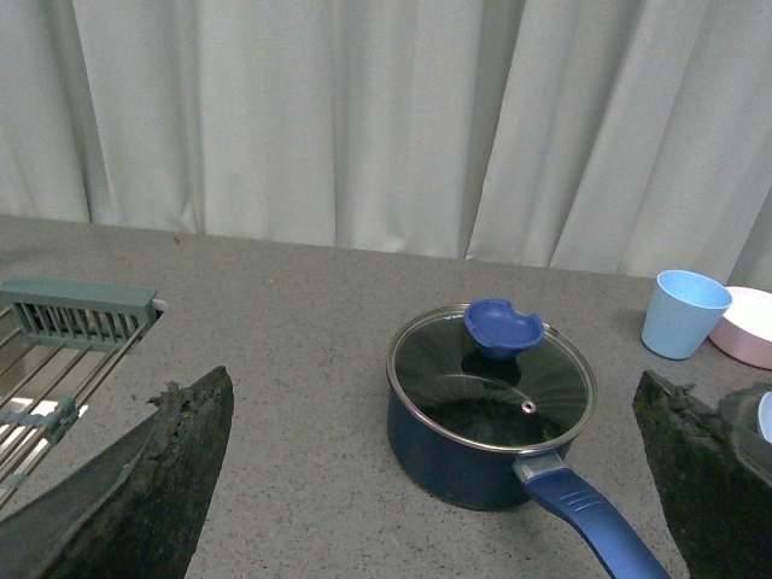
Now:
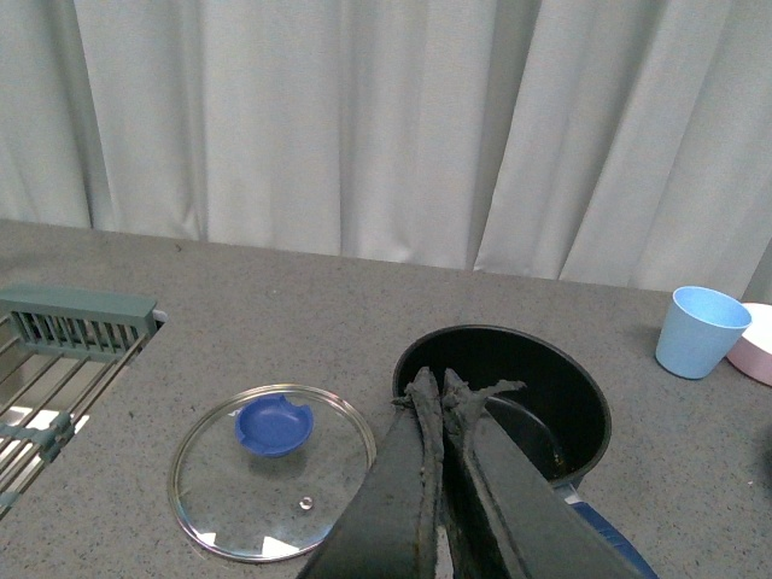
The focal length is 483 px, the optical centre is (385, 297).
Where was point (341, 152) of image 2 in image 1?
[335, 145]
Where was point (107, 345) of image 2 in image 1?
[108, 335]
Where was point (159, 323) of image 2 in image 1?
[159, 312]
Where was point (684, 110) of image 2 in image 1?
[666, 100]
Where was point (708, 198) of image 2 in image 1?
[692, 186]
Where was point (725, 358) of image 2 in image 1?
[708, 339]
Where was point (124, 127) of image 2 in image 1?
[122, 122]
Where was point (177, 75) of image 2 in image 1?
[174, 71]
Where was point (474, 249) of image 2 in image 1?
[466, 238]
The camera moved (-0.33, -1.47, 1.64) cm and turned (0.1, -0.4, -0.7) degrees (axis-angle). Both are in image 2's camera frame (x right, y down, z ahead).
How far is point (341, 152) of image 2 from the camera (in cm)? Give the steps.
Match in image 1: (335, 145)
Lens distortion: small
With the camera's turn undone = (335, 145) rotated by (-0.1, 0.4, 0.7) degrees = (340, 145)
Shift in y = 145 − 152 = -7 px, too small to triangulate
Depth by eye ≈ 63.7 cm
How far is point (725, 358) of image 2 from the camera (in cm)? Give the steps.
Match in image 1: (708, 339)
Lens distortion: small
With the camera's turn undone = (708, 339) rotated by (-0.1, 0.4, 0.7) degrees = (712, 344)
Shift in y = 344 − 358 = -14 px
Pixels from centre = 344 − 297 = 47 px
Depth = (focal length × move down − pixels from centre × move ahead) / shift = (483 × (-1.47) − 47 × 1.64) / (-14) = (-710.01 − 77.08) / (-14) = -787.09 / (-14) = 56.2 cm
